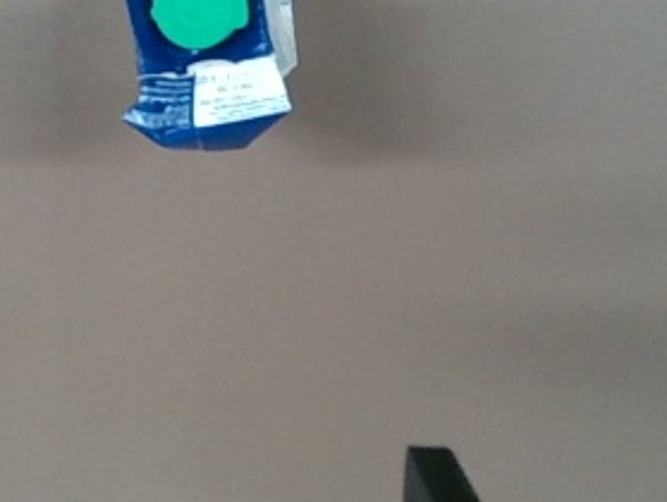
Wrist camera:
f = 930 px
straight-line distance the surface at 245,302 to the surface at 536,438: 7.6 inches
distance from camera to the surface at 479,204: 21.6 inches
line length the surface at 15,328 to the surface at 634,335: 14.5 inches
estimated depth of the surface at 15,328: 22.1 inches
the surface at 369,419 distance to camera: 23.1 inches
the surface at 634,335 depth (from camera): 22.6 inches
